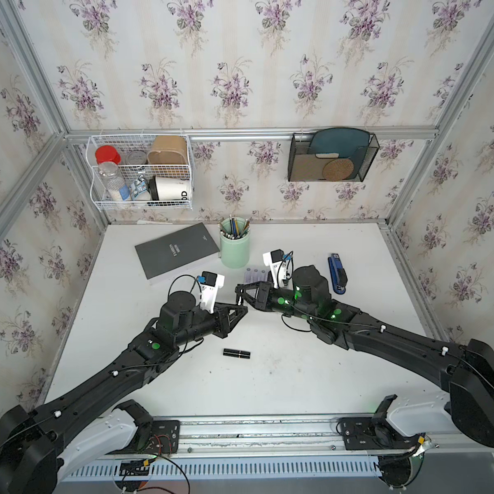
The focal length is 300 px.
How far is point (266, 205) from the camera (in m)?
1.214
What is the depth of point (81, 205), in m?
1.104
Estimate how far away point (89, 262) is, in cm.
115.4
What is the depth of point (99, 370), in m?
0.513
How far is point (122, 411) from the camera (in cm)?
64.4
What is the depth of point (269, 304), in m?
0.682
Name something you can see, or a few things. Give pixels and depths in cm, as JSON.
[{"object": "clear plastic bottle", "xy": [113, 178], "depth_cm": 87.8}, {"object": "mint green pen cup", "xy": [234, 232], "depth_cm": 106.1}, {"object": "red lidded jar", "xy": [103, 153], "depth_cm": 93.3}, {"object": "dark grey notebook", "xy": [158, 255], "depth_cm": 107.2}, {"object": "pens in cup", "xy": [231, 230], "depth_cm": 104.1}, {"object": "aluminium front rail", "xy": [250, 437], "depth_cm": 76.0}]
